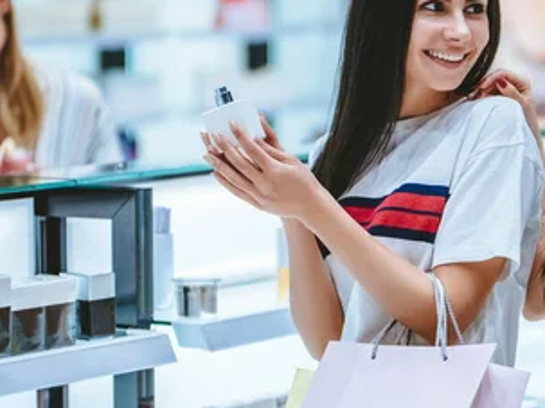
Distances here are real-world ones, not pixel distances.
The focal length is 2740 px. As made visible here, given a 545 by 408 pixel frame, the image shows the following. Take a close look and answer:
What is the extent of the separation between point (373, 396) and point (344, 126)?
557 mm

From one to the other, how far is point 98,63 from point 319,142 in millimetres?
8922

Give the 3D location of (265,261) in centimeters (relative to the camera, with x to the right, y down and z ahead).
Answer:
(-1, 11, 508)

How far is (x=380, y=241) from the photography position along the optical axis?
3503mm

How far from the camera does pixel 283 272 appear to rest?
15.4 ft

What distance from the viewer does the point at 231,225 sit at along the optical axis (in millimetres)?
5055

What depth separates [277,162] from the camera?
11.0 feet

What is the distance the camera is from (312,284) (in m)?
3.63

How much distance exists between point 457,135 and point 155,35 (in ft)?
29.9

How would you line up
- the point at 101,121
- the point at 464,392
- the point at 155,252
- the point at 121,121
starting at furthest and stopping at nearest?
the point at 121,121, the point at 101,121, the point at 155,252, the point at 464,392

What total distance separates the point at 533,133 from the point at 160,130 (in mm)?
9432

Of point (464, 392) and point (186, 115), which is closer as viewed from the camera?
point (464, 392)

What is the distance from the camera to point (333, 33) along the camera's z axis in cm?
1421

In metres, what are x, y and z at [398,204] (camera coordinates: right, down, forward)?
(0.16, 0.00, 3.55)

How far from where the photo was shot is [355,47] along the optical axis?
12.2ft

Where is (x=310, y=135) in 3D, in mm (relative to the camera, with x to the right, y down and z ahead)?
(187, -338, 13549)

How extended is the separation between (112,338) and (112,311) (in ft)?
0.21

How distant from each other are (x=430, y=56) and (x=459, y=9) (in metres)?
0.07

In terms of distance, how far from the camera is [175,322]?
14.1 ft

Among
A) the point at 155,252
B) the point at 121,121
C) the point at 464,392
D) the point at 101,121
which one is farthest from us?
the point at 121,121

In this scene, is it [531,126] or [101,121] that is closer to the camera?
[531,126]

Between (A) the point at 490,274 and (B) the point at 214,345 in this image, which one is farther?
(B) the point at 214,345

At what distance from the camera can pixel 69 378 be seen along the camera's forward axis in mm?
3909
